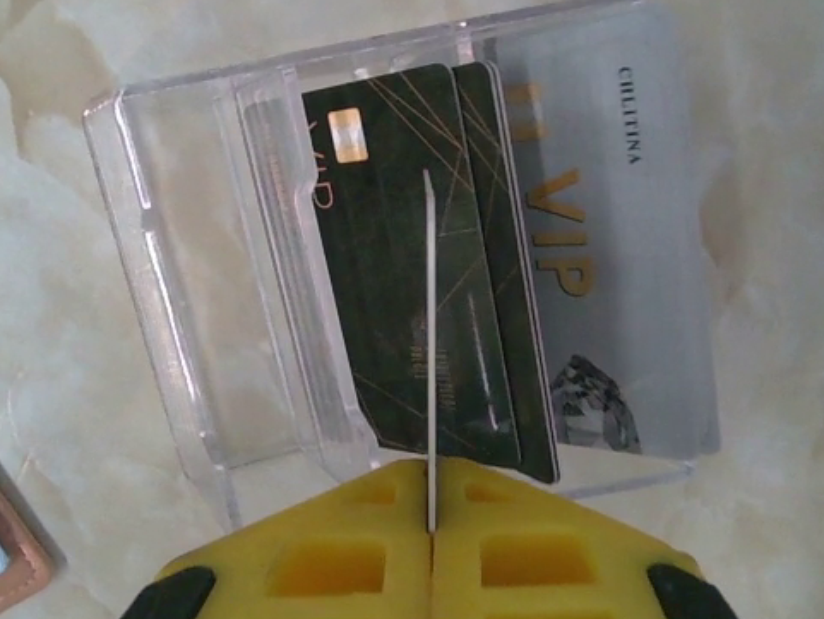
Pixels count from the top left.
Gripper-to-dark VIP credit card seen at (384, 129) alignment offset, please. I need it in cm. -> 0.7 to the left, 3.6 up
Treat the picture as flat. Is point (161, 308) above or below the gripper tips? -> above
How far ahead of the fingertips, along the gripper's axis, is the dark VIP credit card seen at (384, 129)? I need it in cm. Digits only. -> 5.6
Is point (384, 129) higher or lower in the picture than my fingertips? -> higher
